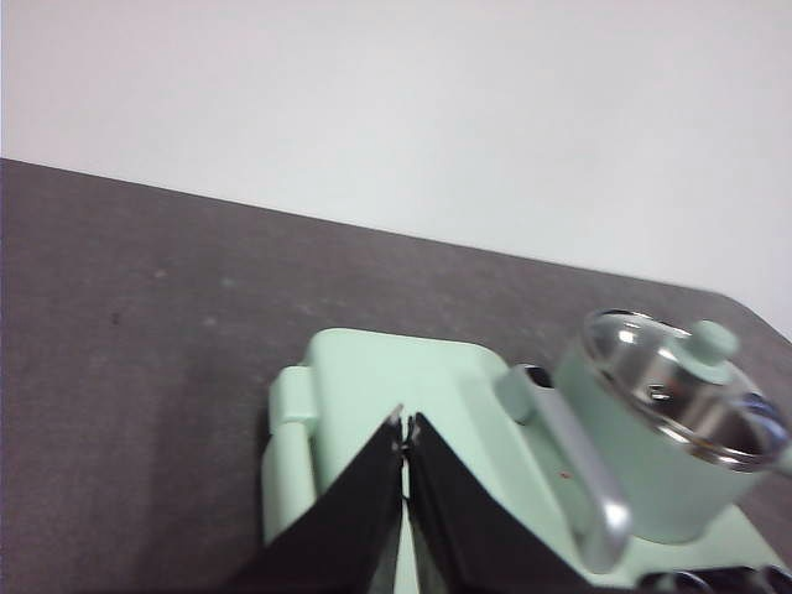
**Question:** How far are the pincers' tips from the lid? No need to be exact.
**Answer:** 33 cm

